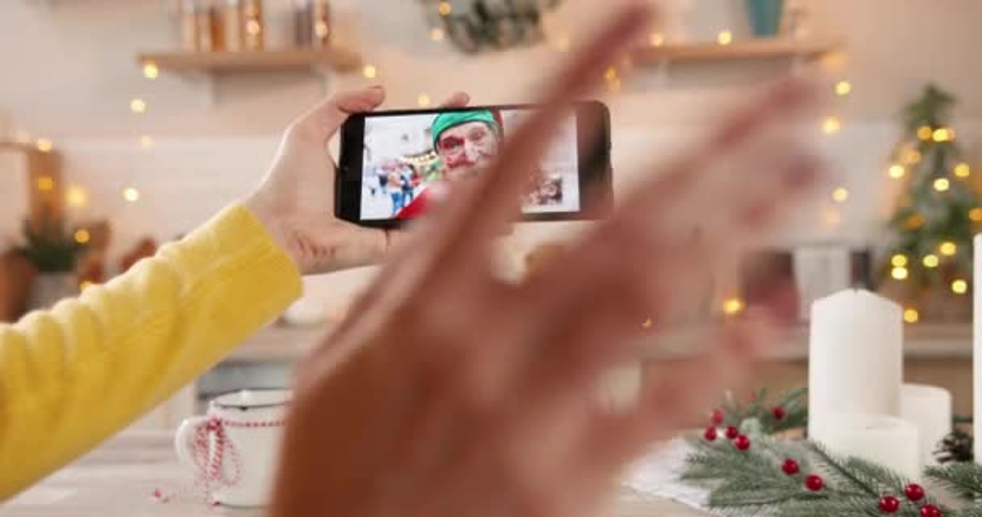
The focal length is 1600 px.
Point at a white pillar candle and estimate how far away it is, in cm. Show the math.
Position in the image: (853, 356)
Edge pixels: (847, 412), (863, 291)
Apparent span = sqrt((863 - 847)**2 + (412 - 291)**2) = 122 px
Actual span ~ 10.4 cm
Depth = focal length * actual span / apparent span = 1600 * 10.4 / 122 = 136.4 cm
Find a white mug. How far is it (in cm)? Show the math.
Position in the image: (236, 445)
Edge pixels: (212, 498), (262, 390)
Apparent span = sqrt((262 - 212)**2 + (498 - 390)**2) = 119 px
Actual span ~ 9.6 cm
Depth = focal length * actual span / apparent span = 1600 * 9.6 / 119 = 129.1 cm
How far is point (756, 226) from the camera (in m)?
0.692
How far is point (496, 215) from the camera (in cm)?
69.9
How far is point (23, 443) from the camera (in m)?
1.126
